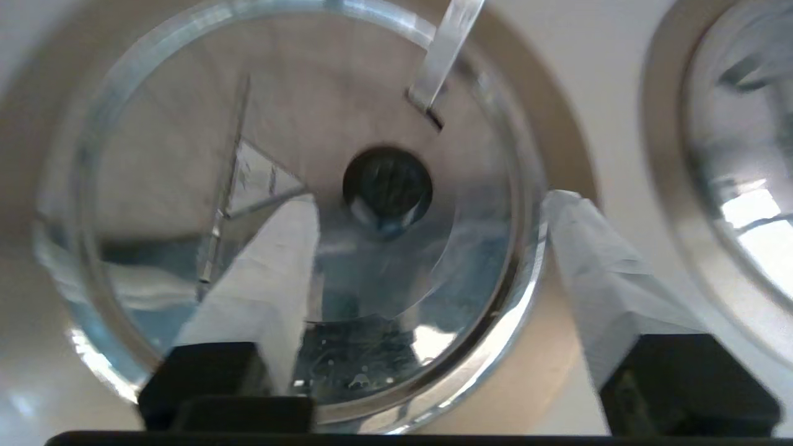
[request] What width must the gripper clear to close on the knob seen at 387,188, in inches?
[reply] 1.7 in.
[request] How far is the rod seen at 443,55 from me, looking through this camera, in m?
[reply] 0.218 m.
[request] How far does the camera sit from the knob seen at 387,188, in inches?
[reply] 7.7 in.
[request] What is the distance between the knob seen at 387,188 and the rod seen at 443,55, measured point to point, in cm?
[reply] 8.3 cm.
